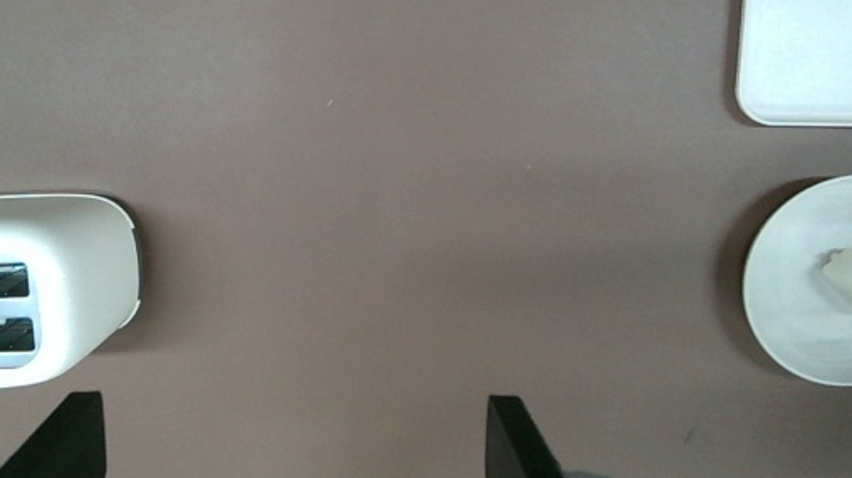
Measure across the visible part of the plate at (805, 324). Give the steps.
True span ≈ 17.8 cm
Edges: (805, 192), (805, 378)
Apparent span = 378 - 192 = 186 px
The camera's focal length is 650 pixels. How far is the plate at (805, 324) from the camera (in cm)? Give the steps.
Depth = focal length × true span / apparent span = 650 × 17.8 / 186 = 62.2 cm
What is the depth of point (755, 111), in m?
0.600
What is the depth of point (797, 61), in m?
0.595
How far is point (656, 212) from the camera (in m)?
0.618
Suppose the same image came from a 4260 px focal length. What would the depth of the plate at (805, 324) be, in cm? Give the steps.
Depth = focal length × true span / apparent span = 4260 × 17.8 / 186 = 407.7 cm
